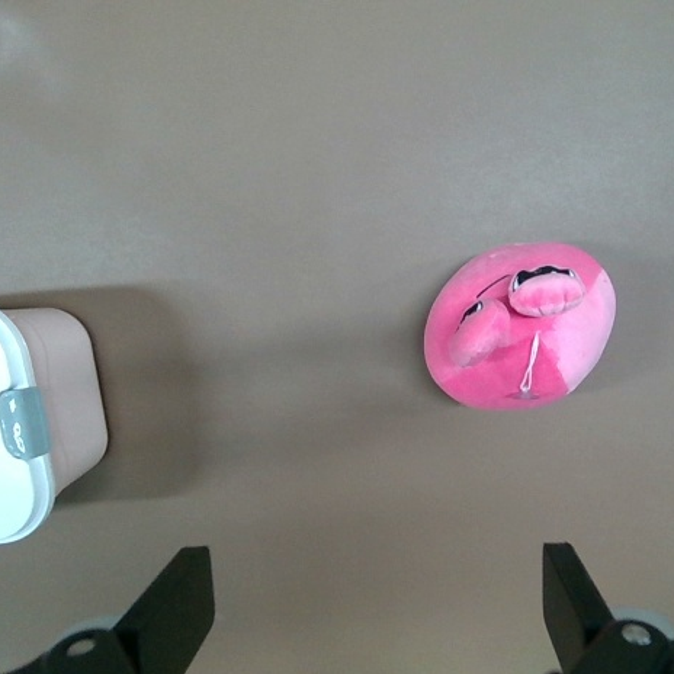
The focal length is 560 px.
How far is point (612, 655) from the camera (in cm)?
9.9
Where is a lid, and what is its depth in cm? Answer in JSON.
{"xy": [0, 480], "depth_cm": 52.5}
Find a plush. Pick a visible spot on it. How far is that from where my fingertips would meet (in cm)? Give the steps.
Where the fingertips would meet: pixel (378, 555), depth: about 16.4 cm
Plush: pixel (520, 323), depth: about 45.5 cm
Forward = object depth - fingertip depth = 45.5 - 16.4 = 29.1 cm
Right of the fingertips: about 9.5 cm
Down from the fingertips: about -8.2 cm
Straight-line distance = sqrt(forward^2 + right^2 + down^2) = sqrt(29.1^2 + 9.5^2 + (-8.2)^2) = 31.7 cm
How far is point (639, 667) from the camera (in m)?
0.096
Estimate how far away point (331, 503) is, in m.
0.667
